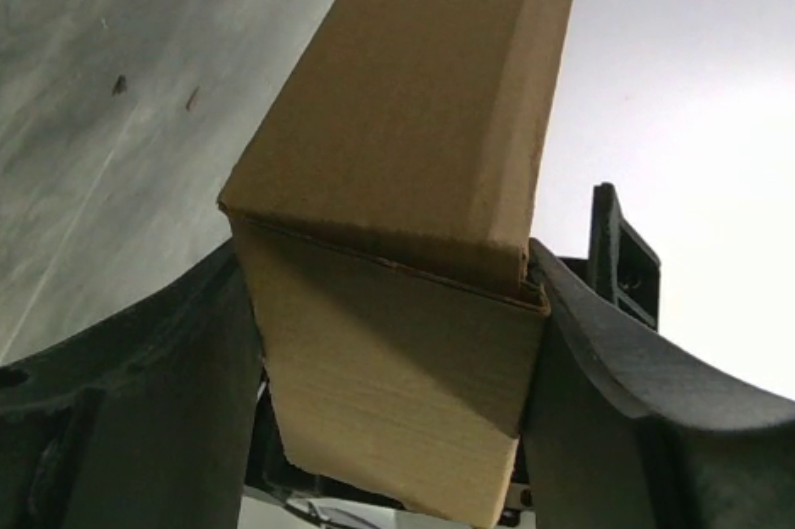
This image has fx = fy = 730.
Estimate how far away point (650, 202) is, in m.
0.76
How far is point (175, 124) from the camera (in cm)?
28.3
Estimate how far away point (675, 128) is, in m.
0.74
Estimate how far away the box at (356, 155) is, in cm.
12.0
